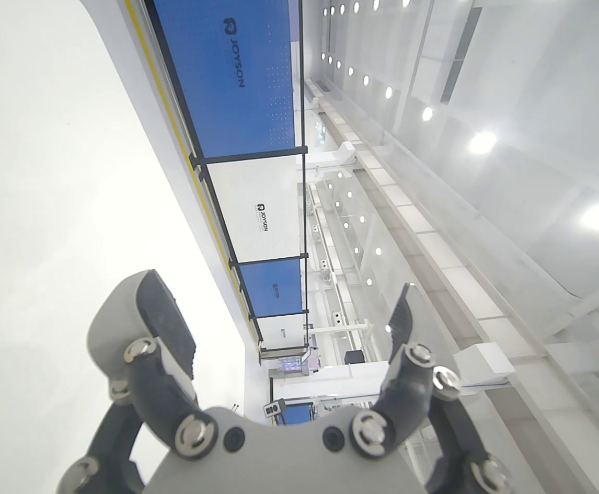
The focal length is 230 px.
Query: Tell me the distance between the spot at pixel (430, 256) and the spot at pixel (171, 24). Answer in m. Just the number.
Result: 4.230
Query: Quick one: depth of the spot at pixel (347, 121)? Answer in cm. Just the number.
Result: 643.8
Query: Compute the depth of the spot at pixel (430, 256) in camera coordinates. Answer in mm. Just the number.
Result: 4075
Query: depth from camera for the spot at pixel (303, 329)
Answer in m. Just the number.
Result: 3.224
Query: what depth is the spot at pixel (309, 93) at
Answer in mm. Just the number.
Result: 6932
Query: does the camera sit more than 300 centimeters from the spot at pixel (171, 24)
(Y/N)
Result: N.
